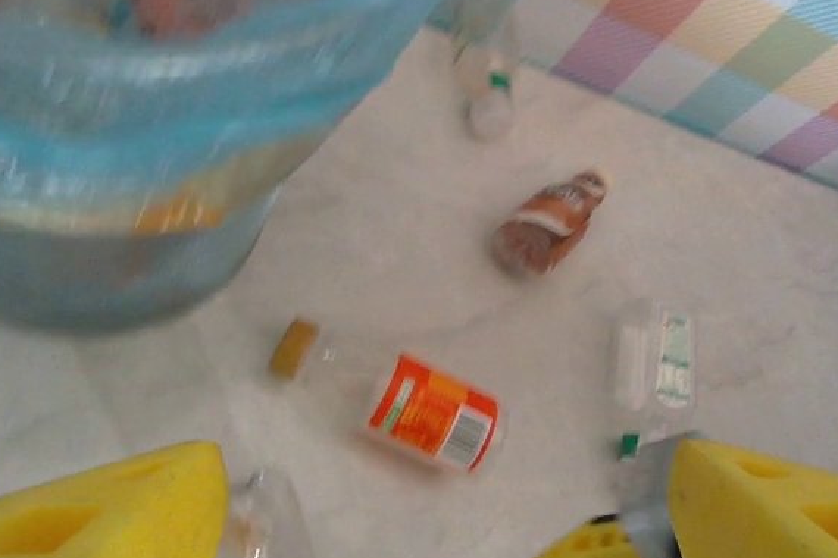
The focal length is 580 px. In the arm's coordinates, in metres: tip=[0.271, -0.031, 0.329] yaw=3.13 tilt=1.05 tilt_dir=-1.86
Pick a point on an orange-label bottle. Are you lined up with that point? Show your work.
Orange-label bottle: at (434, 413)
Spot straight below the gripper: (216, 557)
Offset right in the picture ≈ 0.110 m
Offset up in the picture ≈ 0.081 m
Picture right, in the arm's axes = (cos(yaw), sin(yaw)) = (cos(3.13), sin(3.13)) = (-1.000, 0.012)
Picture up, in the arm's axes = (-sin(yaw), cos(yaw)) = (-0.012, -1.000)
Move = offset right · picture right + offset up · picture up = 0.110 · (-1.000, 0.012) + 0.081 · (-0.012, -1.000) = (-0.111, -0.080) m
Target = tip + move = (0.271, -0.031) + (-0.111, -0.080) = (0.160, -0.111) m
Length of the move = √((-0.111)² + (-0.080)²) = 0.137 m
Lined up (within 0.02 m)? 0.137 ≥ 0.02, so no
